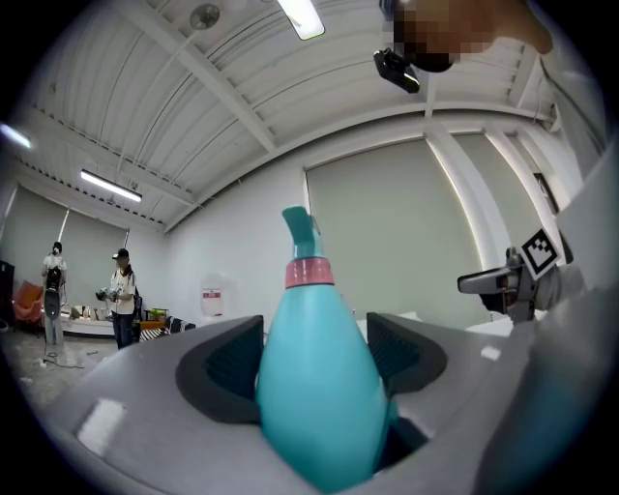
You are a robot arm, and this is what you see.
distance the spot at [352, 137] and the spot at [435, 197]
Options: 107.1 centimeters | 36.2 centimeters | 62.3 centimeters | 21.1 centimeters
107.1 centimeters
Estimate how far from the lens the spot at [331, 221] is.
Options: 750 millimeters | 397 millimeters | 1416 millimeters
1416 millimeters
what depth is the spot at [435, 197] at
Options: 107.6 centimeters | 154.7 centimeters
107.6 centimeters
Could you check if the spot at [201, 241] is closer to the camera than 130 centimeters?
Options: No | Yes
No
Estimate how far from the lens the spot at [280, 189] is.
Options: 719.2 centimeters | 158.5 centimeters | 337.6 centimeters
158.5 centimeters
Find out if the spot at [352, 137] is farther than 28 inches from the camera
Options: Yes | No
Yes
